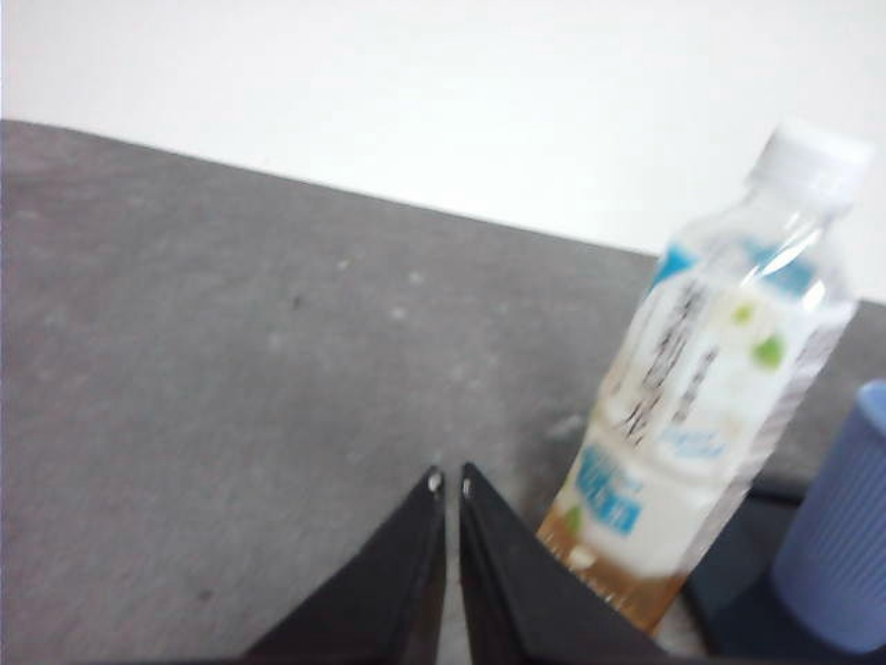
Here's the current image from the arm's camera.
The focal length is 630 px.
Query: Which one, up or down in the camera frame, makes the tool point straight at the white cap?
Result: up
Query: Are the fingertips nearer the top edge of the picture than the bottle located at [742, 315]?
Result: no
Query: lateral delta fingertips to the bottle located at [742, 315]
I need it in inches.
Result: right by 3.5
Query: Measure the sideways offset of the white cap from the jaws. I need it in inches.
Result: right by 4.2
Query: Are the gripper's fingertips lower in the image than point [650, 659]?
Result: no
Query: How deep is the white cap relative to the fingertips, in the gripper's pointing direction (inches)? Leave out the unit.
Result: 3.5
